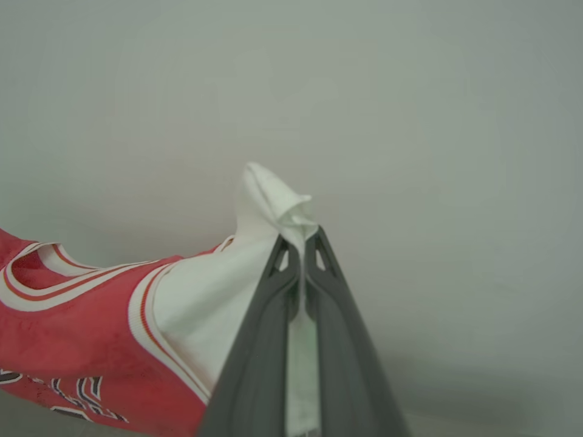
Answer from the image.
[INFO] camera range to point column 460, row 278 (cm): 33
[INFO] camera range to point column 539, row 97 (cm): 22
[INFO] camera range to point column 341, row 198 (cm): 30
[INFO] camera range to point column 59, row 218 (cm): 39
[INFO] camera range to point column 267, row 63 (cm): 24
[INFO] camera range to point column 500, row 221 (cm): 28
